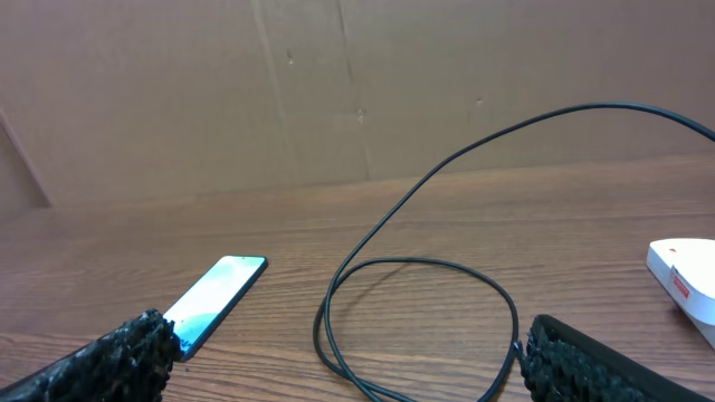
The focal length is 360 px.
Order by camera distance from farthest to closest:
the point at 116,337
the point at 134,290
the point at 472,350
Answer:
1. the point at 134,290
2. the point at 472,350
3. the point at 116,337

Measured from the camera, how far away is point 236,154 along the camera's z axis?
0.70 metres

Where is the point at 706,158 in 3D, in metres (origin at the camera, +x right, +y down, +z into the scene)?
(0.477, -0.056, 0.487)

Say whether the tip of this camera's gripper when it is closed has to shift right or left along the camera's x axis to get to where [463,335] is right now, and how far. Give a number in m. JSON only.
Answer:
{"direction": "right", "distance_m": 0.093}

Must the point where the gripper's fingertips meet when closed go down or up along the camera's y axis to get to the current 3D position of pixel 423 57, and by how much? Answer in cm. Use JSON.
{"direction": "up", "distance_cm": 24.9}

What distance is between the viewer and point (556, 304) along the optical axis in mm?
318

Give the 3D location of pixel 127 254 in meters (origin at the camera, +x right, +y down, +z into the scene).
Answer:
(-0.364, 0.088, 0.578)

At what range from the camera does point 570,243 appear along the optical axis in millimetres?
386

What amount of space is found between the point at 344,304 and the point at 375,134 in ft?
1.08

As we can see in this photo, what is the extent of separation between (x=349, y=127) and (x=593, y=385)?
0.58 metres

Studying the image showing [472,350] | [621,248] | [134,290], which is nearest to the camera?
[472,350]

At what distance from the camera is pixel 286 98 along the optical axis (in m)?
0.63

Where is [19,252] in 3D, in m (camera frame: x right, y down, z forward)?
(-0.631, 0.101, 0.677)

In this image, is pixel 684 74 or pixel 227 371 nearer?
pixel 227 371

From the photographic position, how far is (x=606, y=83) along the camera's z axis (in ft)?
1.65

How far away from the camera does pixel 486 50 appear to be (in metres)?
0.52

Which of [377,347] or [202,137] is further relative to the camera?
[202,137]

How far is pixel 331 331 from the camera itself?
0.33 meters

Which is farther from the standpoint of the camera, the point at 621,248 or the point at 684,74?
the point at 684,74

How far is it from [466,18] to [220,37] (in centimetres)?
40.0

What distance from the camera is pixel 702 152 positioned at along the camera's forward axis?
0.50 metres

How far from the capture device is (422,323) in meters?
0.33

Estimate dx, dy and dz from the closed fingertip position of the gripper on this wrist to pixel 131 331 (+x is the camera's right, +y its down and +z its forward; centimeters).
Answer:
(-4.9, -0.6, -1.6)

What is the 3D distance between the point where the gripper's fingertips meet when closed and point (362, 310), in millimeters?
275

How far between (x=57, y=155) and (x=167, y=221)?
39.9 centimetres

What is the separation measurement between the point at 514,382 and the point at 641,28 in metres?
0.48

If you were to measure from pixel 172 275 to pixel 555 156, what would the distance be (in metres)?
0.59
